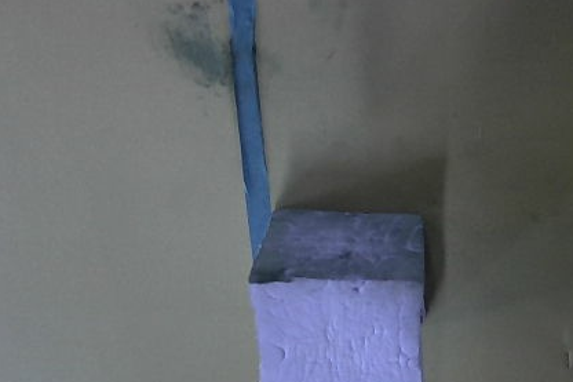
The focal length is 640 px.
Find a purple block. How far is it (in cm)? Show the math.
Location: (336, 277)
Edges: (255, 309), (423, 312)
Apparent size = sqrt((423 - 255)**2 + (312 - 309)**2) = 168 px
Real size ~ 5.8 cm
Distance = focal length * real size / apparent size = 640 * 5.8 / 168 = 22.1 cm
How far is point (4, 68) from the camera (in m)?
0.241
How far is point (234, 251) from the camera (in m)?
0.276
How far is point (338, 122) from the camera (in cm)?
24.7
